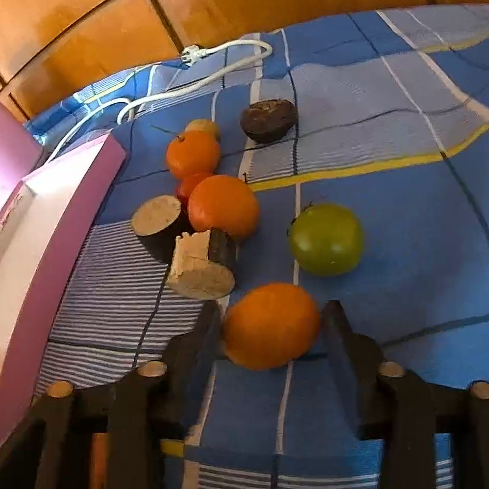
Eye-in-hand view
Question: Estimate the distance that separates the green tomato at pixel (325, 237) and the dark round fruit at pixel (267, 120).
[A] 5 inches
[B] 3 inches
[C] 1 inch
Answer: [A]

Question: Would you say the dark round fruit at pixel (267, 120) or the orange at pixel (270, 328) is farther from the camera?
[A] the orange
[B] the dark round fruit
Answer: [B]

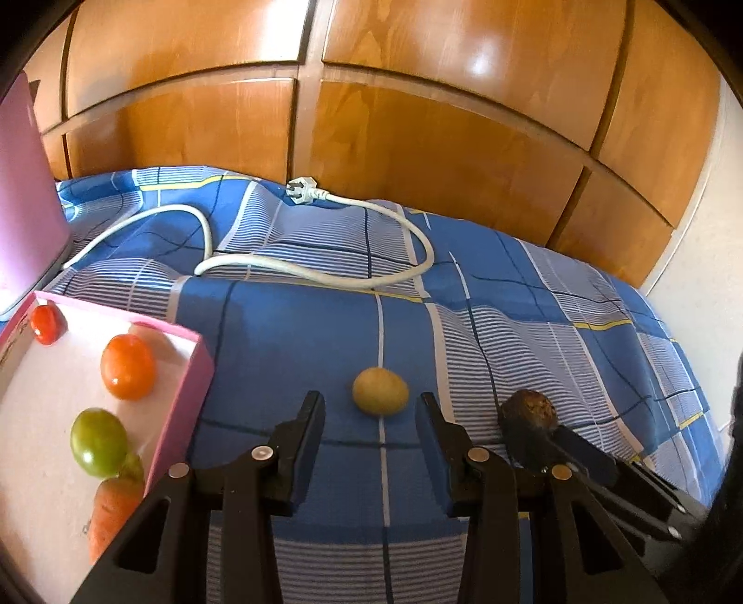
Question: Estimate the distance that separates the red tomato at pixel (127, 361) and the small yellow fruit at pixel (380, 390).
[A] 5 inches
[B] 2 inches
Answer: [A]

